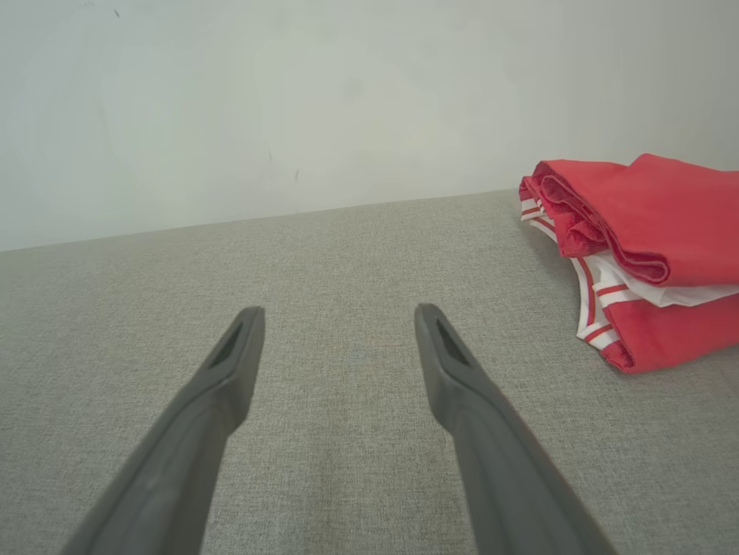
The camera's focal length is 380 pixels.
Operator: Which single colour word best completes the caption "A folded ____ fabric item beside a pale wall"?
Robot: Red
Operator: From this vantage point, how far off is the surface at <622, 146> in centimetres?
Robot: 56.1 cm, roughly.
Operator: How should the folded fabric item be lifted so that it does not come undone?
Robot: Gently, supporting it from underneath
Operator: Find the depth of the surface at <79, 100>. (Unit: centimetres)
Robot: Around 52.3 cm.
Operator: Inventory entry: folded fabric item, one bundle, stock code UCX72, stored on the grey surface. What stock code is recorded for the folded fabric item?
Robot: UCX72
Operator: What's the range from the camera to the surface at <219, 58> in centimetres?
Robot: 50.2 cm.
Operator: Range to the garment at <692, 247> in centimetres?
Robot: Approximately 19.5 cm.
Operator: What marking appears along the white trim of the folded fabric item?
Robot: Narrow stripes
